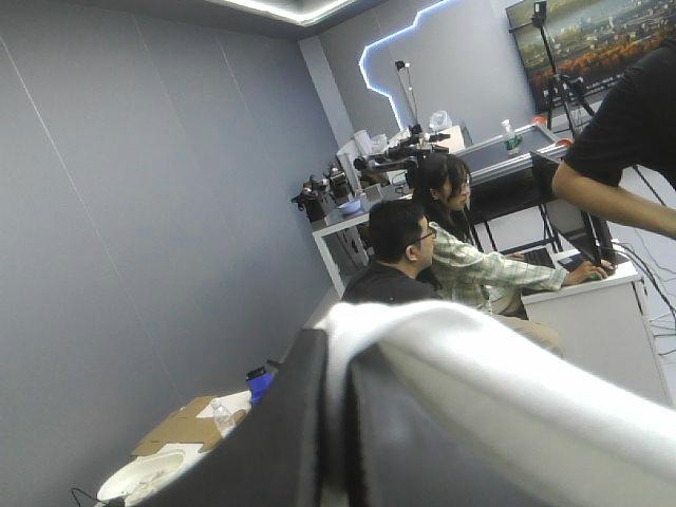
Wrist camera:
Compared with the point at (111, 257), is the point at (81, 424) closer to the camera? Return a boolean. True
Find the distance between the point at (81, 424) and the point at (607, 318). Use centimetres. A rough figure will do. 219cm
Can you estimate how far the point at (457, 270) is from the point at (146, 485)? Use centimetres. A rough figure will do. 141cm
Camera distance of the point at (259, 289)? Use centimetres. A rough figure will do. 374cm
